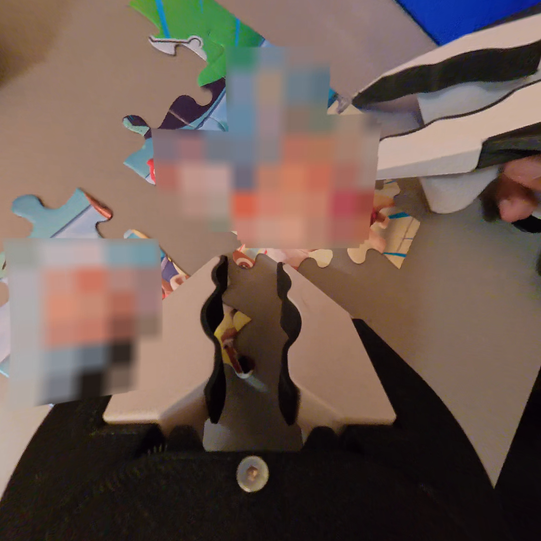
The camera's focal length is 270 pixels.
Depth comparison between the surface at (442, 195) and the surface at (520, 224): which is farther? Answer: the surface at (520, 224)
Quick one: the surface at (441, 298) or the surface at (422, 3), which is farther out from the camera? Answer: the surface at (422, 3)
Assess if the surface at (175, 92) is at a larger distance from the camera than the surface at (174, 366). Answer: yes
Report the depth value at the surface at (506, 420). Answer: 7.1 inches
What's the spatial distance between the surface at (506, 420) and the surface at (422, 3)? Answer: 12.3 inches
